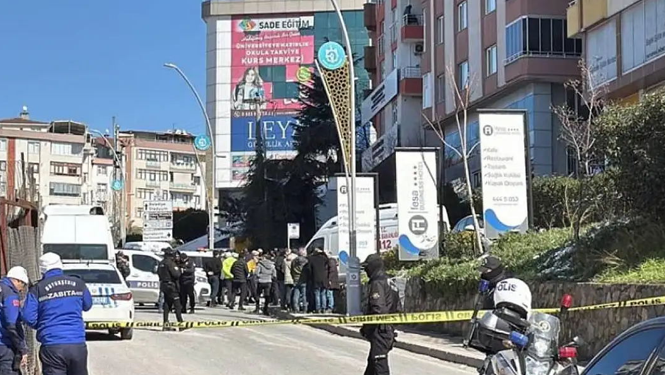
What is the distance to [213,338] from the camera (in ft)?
68.6

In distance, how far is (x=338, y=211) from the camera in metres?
26.2

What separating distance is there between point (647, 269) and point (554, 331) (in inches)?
310

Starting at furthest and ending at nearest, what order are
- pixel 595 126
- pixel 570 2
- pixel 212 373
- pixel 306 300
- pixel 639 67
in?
pixel 570 2
pixel 639 67
pixel 306 300
pixel 595 126
pixel 212 373

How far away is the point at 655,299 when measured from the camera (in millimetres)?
12425

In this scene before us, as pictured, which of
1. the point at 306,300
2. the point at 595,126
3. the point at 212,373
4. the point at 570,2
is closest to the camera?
the point at 212,373

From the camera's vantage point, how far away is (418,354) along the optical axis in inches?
682

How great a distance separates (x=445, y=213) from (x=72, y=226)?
10344 millimetres

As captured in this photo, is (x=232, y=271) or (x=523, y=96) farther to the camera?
(x=523, y=96)

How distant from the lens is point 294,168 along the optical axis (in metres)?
58.6

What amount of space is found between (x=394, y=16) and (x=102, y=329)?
126 feet

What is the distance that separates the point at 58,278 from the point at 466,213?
34051mm

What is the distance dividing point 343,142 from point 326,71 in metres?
1.75

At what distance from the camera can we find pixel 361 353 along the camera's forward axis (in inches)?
710

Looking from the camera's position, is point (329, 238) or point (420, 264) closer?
point (420, 264)

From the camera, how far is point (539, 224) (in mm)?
26071

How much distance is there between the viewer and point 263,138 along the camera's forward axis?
243 ft

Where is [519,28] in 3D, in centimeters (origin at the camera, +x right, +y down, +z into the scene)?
(704, -597, 3921)

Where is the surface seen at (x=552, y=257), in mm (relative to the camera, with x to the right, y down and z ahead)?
(3799, 1203, 18003)

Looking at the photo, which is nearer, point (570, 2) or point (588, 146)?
point (588, 146)

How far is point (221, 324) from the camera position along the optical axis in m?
12.6

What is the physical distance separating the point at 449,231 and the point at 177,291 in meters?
7.66

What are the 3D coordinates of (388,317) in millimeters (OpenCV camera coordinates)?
(584, 1349, 10848)
